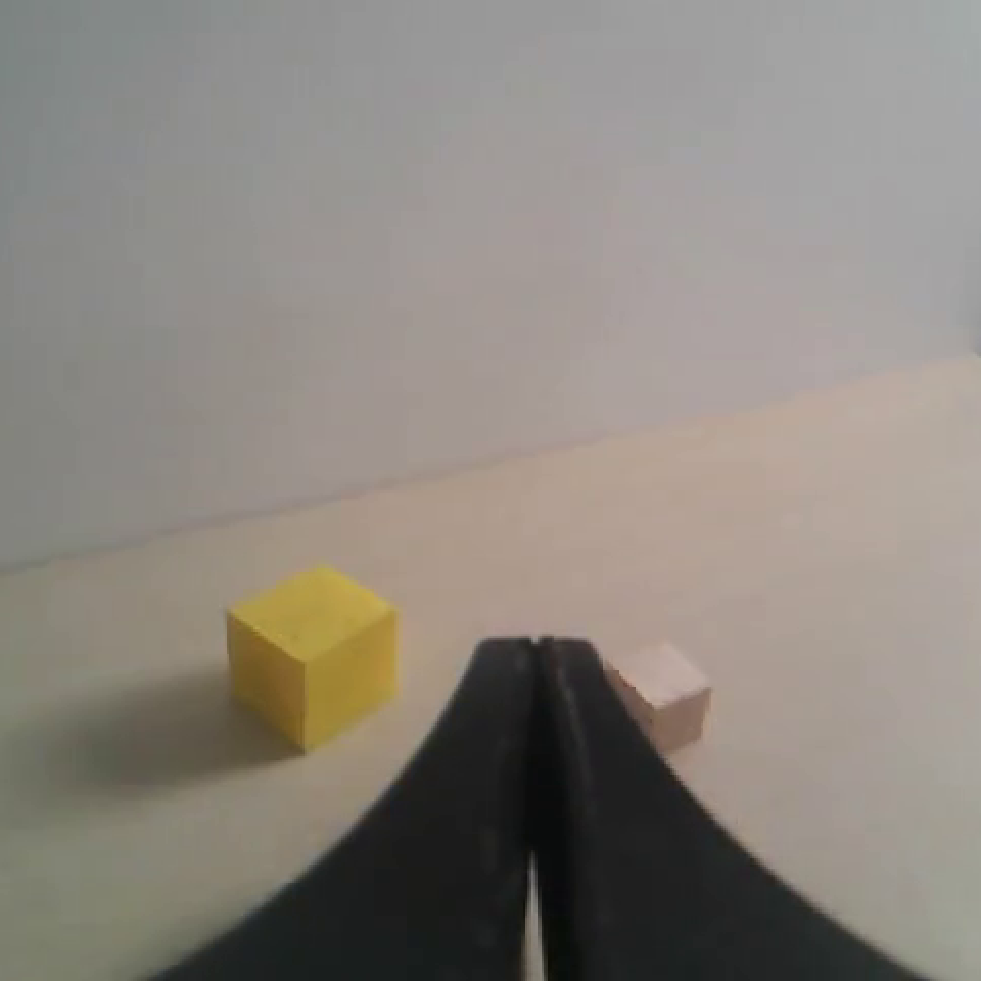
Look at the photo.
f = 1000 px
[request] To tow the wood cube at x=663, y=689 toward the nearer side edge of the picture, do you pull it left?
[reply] No
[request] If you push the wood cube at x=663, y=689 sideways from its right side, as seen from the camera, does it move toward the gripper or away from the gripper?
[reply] Toward the gripper
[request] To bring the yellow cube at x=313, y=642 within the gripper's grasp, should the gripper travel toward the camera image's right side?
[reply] No
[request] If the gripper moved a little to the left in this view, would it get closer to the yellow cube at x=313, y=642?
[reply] Yes
